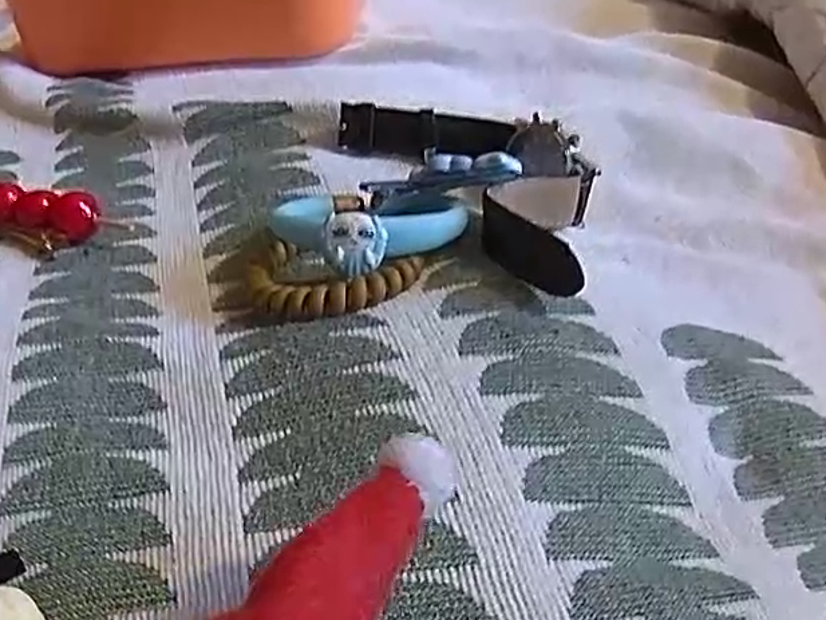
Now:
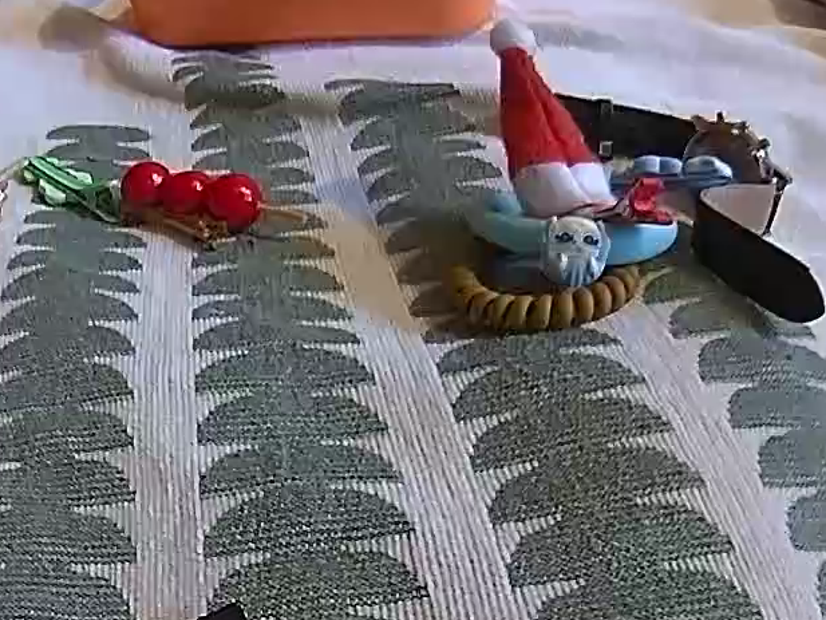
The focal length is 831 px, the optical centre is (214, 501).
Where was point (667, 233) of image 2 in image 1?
[452, 225]
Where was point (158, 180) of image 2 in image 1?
[13, 198]
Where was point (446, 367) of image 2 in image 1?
[227, 353]
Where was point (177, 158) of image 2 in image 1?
[39, 178]
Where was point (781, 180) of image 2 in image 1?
[589, 173]
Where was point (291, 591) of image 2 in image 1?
[62, 540]
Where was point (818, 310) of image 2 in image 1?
[577, 285]
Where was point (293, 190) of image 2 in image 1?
[134, 204]
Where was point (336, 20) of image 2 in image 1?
[201, 46]
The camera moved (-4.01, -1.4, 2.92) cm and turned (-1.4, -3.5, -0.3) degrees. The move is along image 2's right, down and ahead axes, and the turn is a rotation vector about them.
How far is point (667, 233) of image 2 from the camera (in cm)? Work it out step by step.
Same point in image 1: (452, 225)
Lens distortion: too large to triangulate
Depth by eye: about 19.5 cm
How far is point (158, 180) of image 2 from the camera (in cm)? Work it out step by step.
Same point in image 1: (13, 198)
Lens distortion: too large to triangulate
Depth by eye: about 27.2 cm
